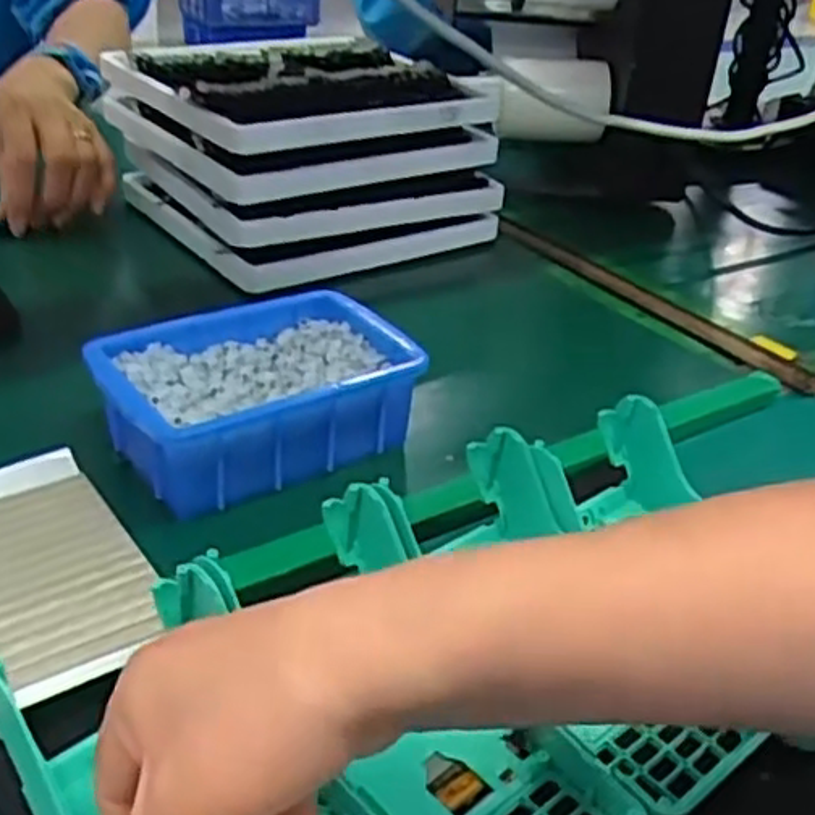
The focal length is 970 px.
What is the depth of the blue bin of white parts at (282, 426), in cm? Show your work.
Endpoints: (111, 437), (428, 357)
True size ≈ 16.5 cm
Apparent size = sqrt((428 - 111)^2 + (437 - 357)^2) = 327 px
Depth = focal length * true size / apparent size = 970 * 16.5 / 327 = 48.9 cm
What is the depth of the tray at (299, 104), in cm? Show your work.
Endpoints: (101, 56), (498, 109)
True size ≈ 29.2 cm
Apparent size = sqrt((498 - 101)^2 + (109 - 56)^2) = 401 px
Depth = focal length * true size / apparent size = 970 * 29.2 / 401 = 70.6 cm
